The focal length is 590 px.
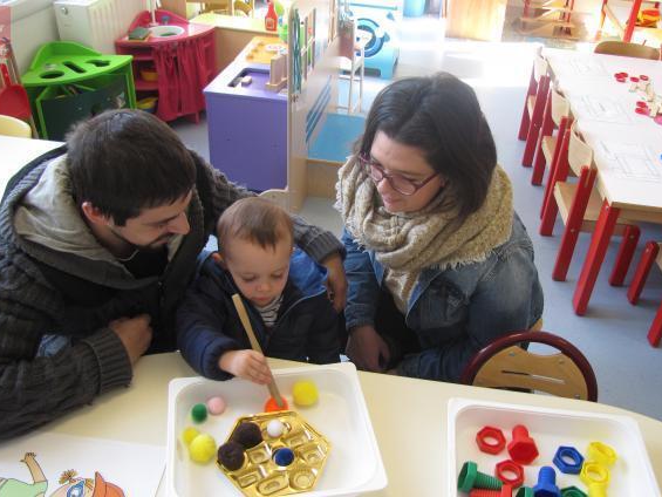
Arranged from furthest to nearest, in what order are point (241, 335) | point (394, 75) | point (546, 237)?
point (394, 75) > point (546, 237) > point (241, 335)

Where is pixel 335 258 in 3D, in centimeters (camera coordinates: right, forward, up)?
(1, 129, -2)

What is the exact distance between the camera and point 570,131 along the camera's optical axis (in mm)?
2468

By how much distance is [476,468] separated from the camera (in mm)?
847

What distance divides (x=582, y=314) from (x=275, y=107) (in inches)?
61.7

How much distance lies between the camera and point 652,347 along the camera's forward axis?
223 cm

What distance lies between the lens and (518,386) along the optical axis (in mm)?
1162

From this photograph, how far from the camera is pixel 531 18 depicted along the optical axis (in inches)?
221

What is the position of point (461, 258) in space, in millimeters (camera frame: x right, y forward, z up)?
(251, 1142, -19)

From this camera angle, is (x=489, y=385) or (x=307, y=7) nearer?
(x=489, y=385)

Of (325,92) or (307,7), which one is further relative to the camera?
(325,92)

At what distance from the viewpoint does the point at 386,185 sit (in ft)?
3.66

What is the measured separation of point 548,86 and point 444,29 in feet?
8.15

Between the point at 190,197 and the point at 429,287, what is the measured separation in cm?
52

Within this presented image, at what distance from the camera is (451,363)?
1.27 metres

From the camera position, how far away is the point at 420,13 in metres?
5.77

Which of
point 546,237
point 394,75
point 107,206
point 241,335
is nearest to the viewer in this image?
point 107,206

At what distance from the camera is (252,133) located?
109 inches

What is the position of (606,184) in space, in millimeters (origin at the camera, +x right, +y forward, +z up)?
(938, 2026, 218)

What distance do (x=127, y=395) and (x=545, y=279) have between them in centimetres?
198

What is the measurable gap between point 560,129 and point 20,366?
93.7 inches

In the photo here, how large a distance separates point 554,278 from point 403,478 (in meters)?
1.84

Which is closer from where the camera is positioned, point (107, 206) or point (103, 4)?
point (107, 206)
